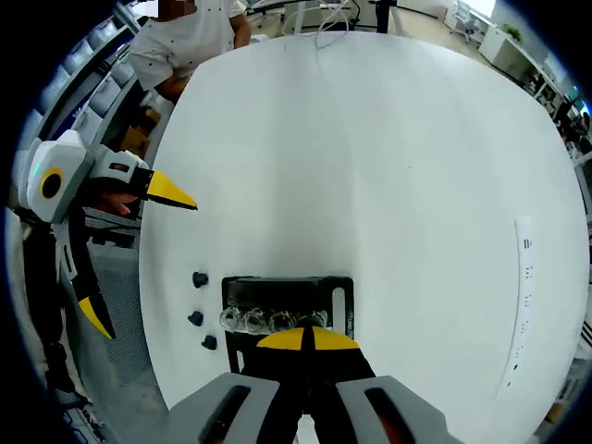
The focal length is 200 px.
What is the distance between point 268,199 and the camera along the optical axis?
209 mm

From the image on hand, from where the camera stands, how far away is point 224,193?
0.724 feet

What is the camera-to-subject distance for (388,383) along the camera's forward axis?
0.048m

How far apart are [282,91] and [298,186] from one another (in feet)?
0.548

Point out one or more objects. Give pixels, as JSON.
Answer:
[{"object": "person", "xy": [190, 42]}]

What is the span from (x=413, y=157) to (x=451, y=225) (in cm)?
8.9

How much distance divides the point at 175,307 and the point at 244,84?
1.201 ft

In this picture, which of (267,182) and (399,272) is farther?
(267,182)

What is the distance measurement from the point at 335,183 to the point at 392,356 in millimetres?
194

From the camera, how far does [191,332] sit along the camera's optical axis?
0.658 ft

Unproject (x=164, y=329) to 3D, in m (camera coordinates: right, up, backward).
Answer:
(-0.207, -0.141, -0.208)

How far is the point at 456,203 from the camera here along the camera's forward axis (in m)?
0.174

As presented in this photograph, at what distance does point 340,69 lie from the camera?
227mm

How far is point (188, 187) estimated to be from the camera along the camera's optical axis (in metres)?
0.233

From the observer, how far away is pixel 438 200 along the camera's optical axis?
178 millimetres

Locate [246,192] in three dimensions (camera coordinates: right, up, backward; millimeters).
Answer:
(-67, 48, -215)

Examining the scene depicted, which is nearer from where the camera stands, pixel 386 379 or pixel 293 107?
pixel 386 379

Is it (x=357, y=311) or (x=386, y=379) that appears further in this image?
(x=357, y=311)
